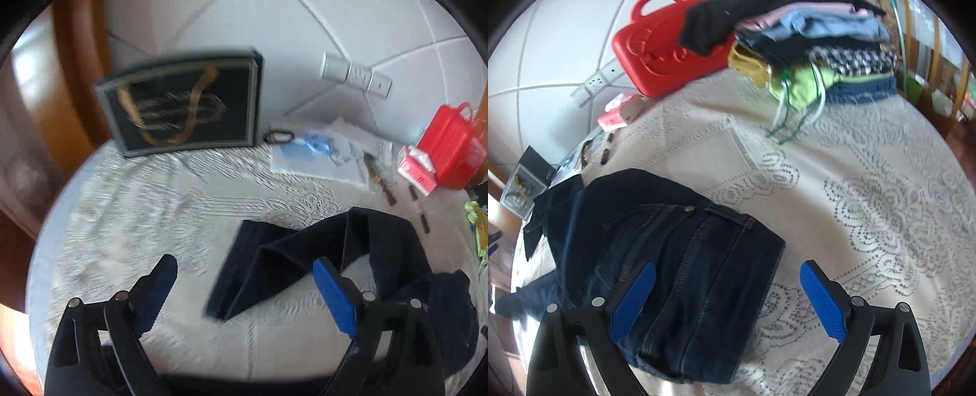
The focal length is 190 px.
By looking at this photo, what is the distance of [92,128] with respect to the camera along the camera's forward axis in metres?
0.412

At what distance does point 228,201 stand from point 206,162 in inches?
3.55

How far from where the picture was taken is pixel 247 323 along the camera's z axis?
18.0 centimetres

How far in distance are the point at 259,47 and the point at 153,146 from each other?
1.078 ft

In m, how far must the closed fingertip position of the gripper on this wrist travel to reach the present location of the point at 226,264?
0.093

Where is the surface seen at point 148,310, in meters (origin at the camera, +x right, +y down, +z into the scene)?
(-0.043, 0.049, 0.067)

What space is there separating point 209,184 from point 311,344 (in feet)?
0.831

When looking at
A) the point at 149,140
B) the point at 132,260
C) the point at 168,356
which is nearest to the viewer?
the point at 168,356

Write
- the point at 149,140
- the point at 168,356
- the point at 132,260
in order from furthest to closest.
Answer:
1. the point at 149,140
2. the point at 132,260
3. the point at 168,356

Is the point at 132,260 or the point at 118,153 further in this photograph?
the point at 118,153

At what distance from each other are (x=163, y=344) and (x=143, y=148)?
314 millimetres

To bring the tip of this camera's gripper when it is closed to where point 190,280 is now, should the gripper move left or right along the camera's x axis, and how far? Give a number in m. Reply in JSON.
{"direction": "left", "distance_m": 0.063}

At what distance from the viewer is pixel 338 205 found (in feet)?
0.850

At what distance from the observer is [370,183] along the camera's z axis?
0.874 ft

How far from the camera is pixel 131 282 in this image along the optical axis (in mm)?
198

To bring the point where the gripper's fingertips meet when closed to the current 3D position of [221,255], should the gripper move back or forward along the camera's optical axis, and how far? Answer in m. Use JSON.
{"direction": "forward", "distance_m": 0.090}

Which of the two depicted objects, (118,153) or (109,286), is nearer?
(109,286)

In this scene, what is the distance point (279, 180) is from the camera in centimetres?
28.2

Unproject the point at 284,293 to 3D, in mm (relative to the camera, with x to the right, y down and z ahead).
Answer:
(47, 102, 194)

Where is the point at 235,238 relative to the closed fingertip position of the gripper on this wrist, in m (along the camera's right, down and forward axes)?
(-0.009, 0.007, 0.101)

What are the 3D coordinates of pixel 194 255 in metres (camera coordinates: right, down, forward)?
(-0.059, 0.063, 0.220)

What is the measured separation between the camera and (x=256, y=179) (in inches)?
11.14

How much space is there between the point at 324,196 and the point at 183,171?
0.228 m

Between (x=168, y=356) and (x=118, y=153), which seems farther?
(x=118, y=153)

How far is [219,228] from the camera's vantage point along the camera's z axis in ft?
0.776

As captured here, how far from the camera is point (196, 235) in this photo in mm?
232

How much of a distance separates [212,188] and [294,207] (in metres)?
0.121
